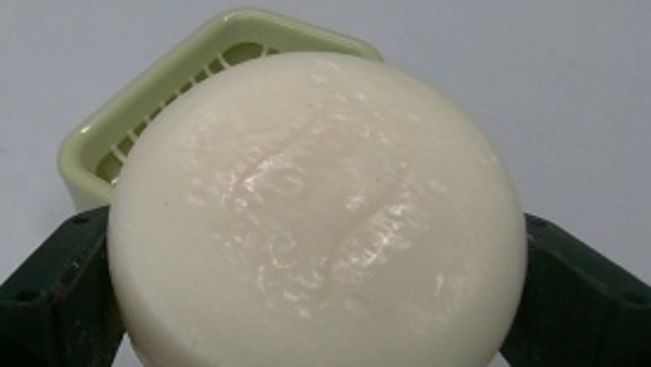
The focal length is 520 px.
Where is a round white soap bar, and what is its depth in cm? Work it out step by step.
Location: (318, 230)
Endpoints: (125, 326), (506, 173)
Span in pixels = sqrt((506 - 125)^2 + (326 - 173)^2) = 411 px
True span: about 6.0 cm
Distance from the camera = focal length * true span / span in pixels = 520 * 6.0 / 411 = 7.6 cm
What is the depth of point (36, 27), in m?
0.299
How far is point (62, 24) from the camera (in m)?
0.298
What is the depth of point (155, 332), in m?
0.068
